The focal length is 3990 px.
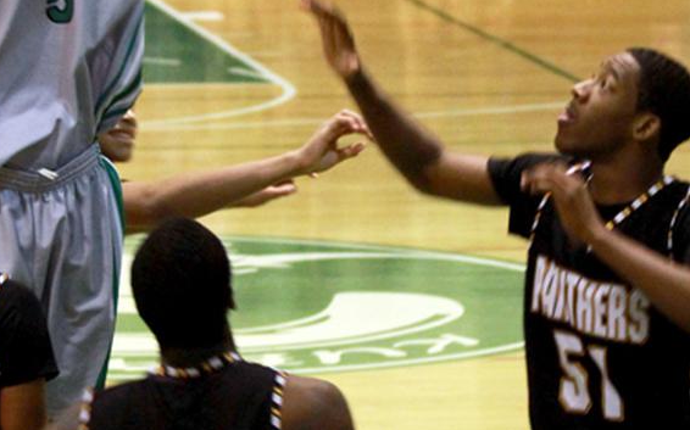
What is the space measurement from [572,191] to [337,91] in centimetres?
1935

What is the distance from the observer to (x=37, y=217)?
8.21 meters

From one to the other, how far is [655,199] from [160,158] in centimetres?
1453

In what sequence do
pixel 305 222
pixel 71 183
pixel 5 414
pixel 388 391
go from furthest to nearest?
1. pixel 305 222
2. pixel 388 391
3. pixel 71 183
4. pixel 5 414

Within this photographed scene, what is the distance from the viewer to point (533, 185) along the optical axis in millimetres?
7716

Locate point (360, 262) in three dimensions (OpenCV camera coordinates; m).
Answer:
(0.07, 0.22, 18.35)

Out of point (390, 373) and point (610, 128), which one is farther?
point (390, 373)

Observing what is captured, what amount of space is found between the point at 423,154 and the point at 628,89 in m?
0.78

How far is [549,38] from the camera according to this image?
31.0 m

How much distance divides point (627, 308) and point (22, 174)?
1297mm

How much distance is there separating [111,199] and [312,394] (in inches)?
90.4

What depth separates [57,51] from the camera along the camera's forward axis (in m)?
8.10

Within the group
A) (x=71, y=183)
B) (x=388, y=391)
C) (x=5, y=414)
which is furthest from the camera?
(x=388, y=391)

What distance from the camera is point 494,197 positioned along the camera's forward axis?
855 cm

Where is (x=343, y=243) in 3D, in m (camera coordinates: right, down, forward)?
(-0.01, 0.13, 19.05)

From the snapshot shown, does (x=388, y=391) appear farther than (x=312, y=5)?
Yes

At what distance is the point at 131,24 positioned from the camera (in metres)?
8.32

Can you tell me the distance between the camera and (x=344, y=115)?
29.3 feet

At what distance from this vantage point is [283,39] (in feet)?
103

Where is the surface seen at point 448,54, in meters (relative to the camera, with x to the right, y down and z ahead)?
(0.76, -1.19, 29.46)

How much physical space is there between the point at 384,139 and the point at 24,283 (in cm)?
93

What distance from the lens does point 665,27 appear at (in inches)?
1242

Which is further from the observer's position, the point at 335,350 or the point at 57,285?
the point at 335,350
